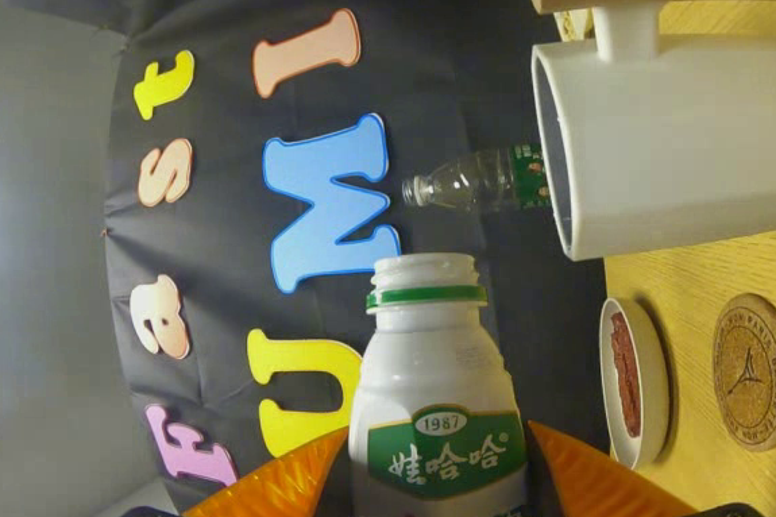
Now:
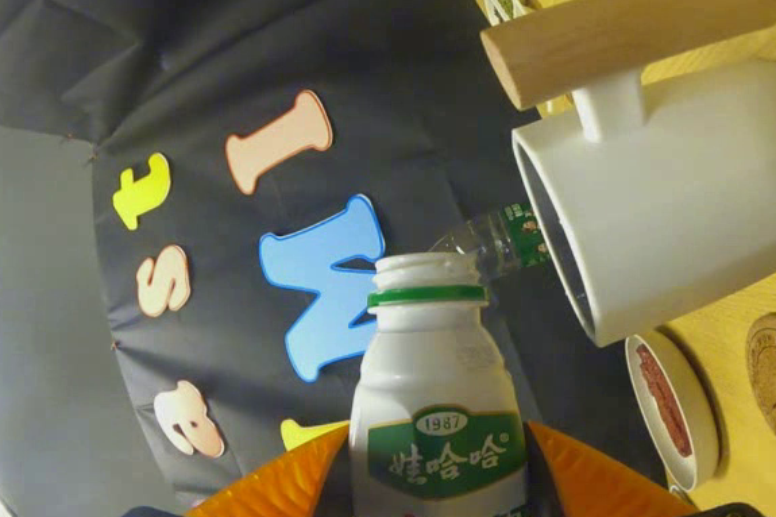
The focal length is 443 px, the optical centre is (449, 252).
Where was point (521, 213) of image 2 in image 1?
[529, 153]
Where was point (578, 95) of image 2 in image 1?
[597, 14]
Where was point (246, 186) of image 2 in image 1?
[264, 90]
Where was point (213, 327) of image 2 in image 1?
[204, 224]
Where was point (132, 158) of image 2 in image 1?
[161, 53]
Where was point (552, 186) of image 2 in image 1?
[558, 92]
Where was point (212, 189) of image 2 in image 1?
[231, 89]
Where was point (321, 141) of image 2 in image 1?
[348, 57]
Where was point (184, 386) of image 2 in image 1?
[163, 281]
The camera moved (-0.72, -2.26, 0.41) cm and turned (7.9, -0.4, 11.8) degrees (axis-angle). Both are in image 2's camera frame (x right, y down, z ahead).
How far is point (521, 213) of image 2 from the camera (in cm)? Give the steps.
In image 1: (529, 153)
Lens distortion: too large to triangulate
Estimated depth ≈ 38.5 cm
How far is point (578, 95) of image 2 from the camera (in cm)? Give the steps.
In image 1: (597, 14)
Lens distortion: too large to triangulate
Estimated depth ≈ 11.4 cm
